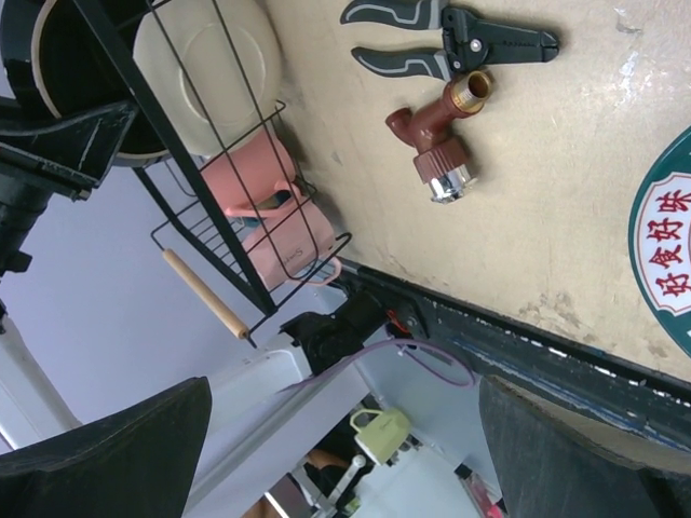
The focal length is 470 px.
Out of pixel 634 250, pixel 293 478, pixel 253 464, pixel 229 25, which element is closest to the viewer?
pixel 634 250

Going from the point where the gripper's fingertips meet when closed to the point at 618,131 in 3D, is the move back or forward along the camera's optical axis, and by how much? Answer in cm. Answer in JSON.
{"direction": "forward", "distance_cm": 10.7}

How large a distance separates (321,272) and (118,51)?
40.7cm

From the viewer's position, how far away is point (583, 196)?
301 mm

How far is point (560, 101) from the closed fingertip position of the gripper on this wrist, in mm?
218

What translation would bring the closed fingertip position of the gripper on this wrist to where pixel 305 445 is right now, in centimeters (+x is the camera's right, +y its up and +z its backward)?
(-11.1, -48.0, -114.8)

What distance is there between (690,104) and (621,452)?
0.211 m

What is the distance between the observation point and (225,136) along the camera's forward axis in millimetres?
447

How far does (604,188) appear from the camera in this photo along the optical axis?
284 mm

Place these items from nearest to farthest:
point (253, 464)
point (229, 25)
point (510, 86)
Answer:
1. point (510, 86)
2. point (229, 25)
3. point (253, 464)

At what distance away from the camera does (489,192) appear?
367 mm

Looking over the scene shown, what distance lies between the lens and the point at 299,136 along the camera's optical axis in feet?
1.851

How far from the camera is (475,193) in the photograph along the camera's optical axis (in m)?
0.383

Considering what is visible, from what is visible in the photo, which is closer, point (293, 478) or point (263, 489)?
point (263, 489)

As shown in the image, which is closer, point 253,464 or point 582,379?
point 582,379

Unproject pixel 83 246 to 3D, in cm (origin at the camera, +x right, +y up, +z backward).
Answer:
(-41.4, 2.0, -73.8)

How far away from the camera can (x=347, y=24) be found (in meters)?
0.369

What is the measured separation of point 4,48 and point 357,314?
487 millimetres

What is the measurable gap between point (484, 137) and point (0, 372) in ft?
1.613

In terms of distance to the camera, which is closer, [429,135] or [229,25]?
[429,135]

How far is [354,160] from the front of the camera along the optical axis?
1.647ft

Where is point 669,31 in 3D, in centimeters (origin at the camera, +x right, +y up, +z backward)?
(14.4, 10.1, -20.6)

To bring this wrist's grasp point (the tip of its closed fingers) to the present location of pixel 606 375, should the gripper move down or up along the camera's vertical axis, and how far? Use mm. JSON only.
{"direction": "down", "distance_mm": 61}

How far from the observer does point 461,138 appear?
0.352 m

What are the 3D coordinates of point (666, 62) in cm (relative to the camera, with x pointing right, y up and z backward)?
(14.9, 9.1, -21.4)

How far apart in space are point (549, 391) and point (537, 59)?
0.349m

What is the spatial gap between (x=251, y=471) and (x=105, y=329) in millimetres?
622
